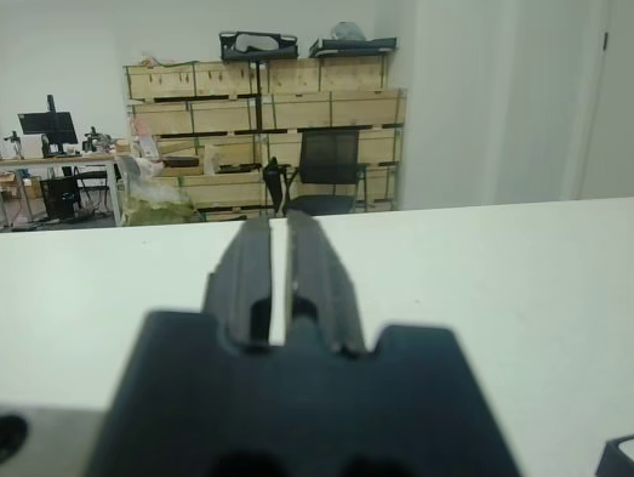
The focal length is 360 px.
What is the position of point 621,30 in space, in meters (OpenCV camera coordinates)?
(1.759, -1.202, 2.251)

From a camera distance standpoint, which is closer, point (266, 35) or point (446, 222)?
point (446, 222)

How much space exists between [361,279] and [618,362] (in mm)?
211

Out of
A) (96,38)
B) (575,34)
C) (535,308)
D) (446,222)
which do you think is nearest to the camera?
(535,308)

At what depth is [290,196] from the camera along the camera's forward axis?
8.435ft

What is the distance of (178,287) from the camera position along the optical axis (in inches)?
15.02

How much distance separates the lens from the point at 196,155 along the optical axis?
8.970 ft

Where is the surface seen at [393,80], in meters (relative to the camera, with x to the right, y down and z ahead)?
(0.549, -1.148, 2.737)

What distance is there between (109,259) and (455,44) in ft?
8.39

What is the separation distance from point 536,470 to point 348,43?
2.80m

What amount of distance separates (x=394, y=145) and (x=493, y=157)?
0.66 meters

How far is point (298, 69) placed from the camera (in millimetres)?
2667

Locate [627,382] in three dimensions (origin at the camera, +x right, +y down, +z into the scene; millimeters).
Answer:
(190, 89, 235)

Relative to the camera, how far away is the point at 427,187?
264.9 cm

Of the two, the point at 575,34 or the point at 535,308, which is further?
the point at 575,34

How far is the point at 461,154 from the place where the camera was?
2.60 meters

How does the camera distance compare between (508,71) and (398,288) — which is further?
(508,71)

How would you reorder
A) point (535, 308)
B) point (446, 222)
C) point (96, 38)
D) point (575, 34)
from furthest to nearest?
point (96, 38) → point (575, 34) → point (446, 222) → point (535, 308)

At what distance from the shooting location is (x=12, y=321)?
1.014 ft

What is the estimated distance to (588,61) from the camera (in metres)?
2.45

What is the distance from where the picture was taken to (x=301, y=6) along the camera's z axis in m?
2.96

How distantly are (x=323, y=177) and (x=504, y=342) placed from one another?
2.28 metres

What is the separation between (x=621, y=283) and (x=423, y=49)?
2.39 m
